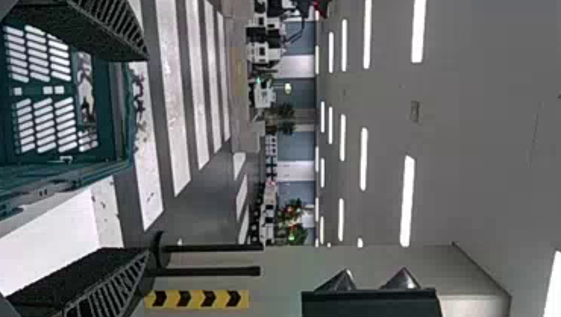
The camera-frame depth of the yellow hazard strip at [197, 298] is two hundred forty-four centimetres.
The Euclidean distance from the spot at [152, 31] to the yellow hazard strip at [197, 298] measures two hundred sixteen centimetres.
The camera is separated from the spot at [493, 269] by two hundred fifty-eight centimetres.
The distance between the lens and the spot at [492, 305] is two hundred forty-one centimetres.
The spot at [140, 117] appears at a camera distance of two hundred forty-four centimetres.
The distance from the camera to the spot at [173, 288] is two hundred fifty-five centimetres.
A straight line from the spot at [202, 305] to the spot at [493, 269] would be two hundred twenty-four centimetres long.
